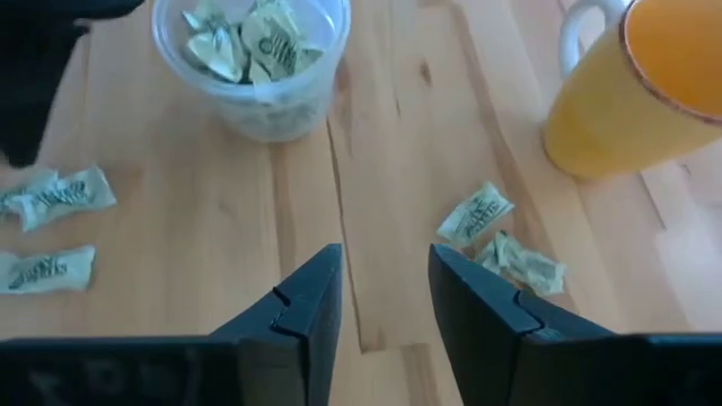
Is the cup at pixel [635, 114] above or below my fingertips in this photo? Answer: above
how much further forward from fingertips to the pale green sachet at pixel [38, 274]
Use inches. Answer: 3.7 in
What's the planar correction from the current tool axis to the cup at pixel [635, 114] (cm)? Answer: right 13.4 cm, then up 3.1 cm
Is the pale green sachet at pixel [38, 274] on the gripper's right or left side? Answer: left
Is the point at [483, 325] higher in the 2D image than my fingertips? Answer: no
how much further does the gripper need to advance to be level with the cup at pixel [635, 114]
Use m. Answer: 0.099 m
